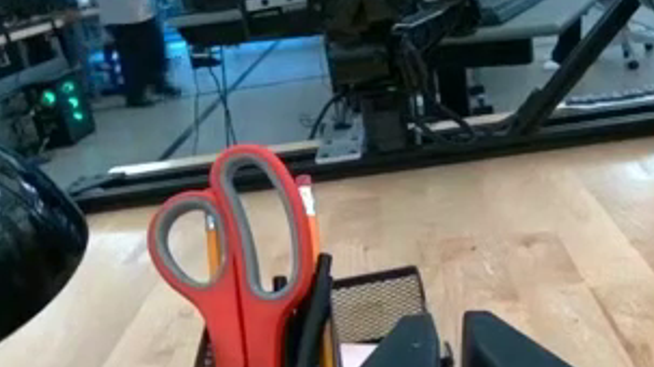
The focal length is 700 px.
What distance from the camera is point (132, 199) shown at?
788 mm

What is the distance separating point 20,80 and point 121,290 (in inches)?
160.77

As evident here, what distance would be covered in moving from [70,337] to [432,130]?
440mm

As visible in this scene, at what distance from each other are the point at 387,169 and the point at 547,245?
0.26 metres

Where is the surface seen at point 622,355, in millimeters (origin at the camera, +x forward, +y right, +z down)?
(376, 166, 96)

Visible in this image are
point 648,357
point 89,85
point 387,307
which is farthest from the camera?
point 89,85

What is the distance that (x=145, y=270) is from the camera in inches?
24.10

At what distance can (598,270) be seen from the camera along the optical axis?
47.0 centimetres

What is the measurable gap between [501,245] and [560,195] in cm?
10.7

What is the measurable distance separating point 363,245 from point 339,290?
0.542ft

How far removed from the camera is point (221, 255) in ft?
0.95

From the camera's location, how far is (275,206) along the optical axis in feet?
2.33

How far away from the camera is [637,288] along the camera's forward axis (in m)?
0.44

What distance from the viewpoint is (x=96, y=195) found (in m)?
0.80

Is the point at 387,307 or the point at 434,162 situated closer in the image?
the point at 387,307

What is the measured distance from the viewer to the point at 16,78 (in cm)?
424.7

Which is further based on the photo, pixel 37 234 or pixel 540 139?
pixel 540 139

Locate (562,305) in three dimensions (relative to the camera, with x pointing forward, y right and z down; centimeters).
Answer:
(43.7, 15.2, 7.8)

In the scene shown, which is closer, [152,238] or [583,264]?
[152,238]

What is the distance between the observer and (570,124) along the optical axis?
74.0cm

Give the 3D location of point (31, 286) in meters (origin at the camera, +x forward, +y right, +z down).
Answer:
(0.317, -0.131, 0.046)

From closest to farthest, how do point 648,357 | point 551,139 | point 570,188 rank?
point 648,357, point 570,188, point 551,139

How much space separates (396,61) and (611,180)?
0.821 ft
